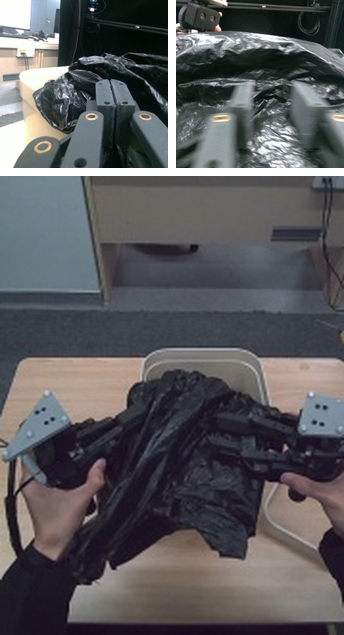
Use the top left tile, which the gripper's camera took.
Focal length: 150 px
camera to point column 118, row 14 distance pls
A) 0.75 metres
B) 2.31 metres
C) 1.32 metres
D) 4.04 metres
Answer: C
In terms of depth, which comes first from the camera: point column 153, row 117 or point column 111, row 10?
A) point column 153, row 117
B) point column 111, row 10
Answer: A
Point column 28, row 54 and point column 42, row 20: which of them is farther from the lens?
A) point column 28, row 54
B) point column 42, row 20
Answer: B
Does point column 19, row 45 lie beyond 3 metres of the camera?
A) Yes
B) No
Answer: B
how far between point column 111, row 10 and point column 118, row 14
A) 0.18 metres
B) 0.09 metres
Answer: B
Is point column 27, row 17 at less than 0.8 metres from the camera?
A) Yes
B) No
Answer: B
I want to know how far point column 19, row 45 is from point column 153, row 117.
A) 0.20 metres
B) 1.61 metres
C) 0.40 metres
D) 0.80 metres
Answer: B
